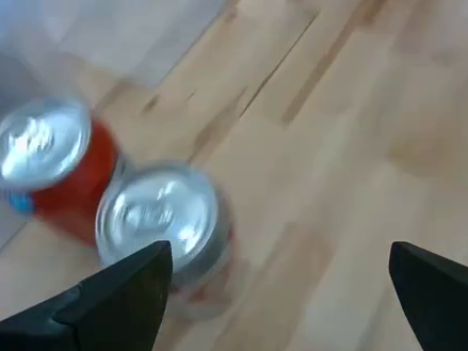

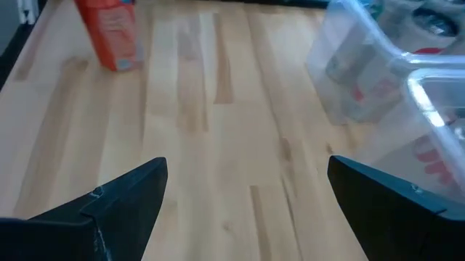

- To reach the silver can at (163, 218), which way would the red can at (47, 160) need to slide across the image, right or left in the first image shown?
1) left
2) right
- 2)
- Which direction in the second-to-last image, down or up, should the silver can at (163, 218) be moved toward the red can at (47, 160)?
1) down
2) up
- 2)
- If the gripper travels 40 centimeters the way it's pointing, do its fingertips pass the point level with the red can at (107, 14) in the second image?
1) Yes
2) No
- 1)
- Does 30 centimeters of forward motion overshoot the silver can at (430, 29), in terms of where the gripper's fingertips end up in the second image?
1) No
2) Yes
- 2)
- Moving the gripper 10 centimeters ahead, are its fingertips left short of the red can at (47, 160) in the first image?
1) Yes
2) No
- 2)
